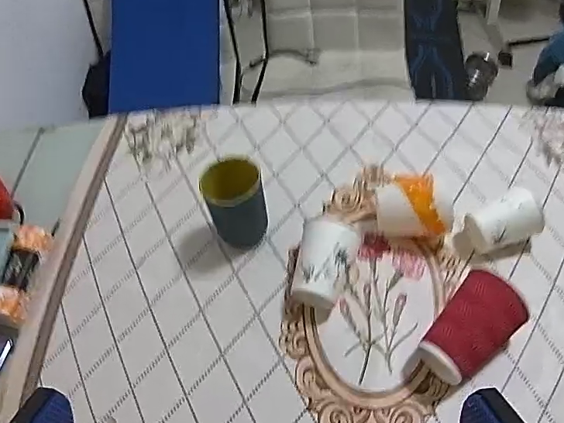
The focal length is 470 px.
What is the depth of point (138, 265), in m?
0.59
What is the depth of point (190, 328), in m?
0.54
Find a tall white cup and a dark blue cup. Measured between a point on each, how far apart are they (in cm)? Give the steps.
Tall white cup: pixel (331, 245), depth ≈ 50.6 cm
Dark blue cup: pixel (232, 189), depth ≈ 54.9 cm
Difference in the image plane ≈ 12.7 cm
Depth difference = 54.9 - 50.6 = 4.3 cm
Total distance = √(difference in the image plane² + depth difference²) = √(12.7² + 4.3²) = 13.4 cm
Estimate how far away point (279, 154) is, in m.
0.67
